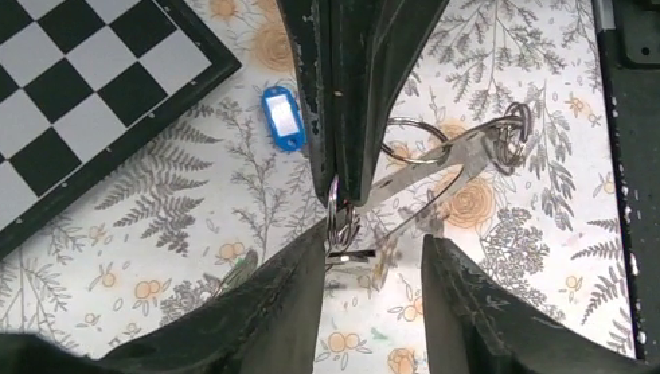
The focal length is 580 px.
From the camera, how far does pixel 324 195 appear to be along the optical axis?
142mm

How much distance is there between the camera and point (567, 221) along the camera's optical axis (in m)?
0.389

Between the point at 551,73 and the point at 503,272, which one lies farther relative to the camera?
the point at 551,73

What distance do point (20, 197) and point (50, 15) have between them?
0.426 ft

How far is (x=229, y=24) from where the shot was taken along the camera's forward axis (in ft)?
1.420

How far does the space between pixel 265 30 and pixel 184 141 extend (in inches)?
3.99

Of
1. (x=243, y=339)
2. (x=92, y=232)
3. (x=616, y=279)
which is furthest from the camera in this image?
(x=92, y=232)

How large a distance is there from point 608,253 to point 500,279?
0.077 meters

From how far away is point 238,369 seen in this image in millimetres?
70

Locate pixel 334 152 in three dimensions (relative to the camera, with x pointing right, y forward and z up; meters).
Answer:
(0.001, 0.137, 0.008)

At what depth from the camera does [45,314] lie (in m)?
0.392

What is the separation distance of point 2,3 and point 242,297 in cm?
41.3

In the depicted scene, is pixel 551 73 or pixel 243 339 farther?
pixel 551 73

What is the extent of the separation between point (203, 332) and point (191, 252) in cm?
32.1

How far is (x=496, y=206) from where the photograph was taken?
393mm

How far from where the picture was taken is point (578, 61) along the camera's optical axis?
41.4cm

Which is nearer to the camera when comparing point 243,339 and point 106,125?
point 243,339

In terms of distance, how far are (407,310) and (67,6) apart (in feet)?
1.041

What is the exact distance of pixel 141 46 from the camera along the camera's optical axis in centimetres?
40.9

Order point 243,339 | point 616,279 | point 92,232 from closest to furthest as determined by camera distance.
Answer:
point 243,339, point 616,279, point 92,232

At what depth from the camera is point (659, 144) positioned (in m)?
0.396

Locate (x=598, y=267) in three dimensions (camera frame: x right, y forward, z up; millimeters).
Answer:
(183, 380, -54)

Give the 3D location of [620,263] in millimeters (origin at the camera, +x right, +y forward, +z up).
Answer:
(199, 380, -52)
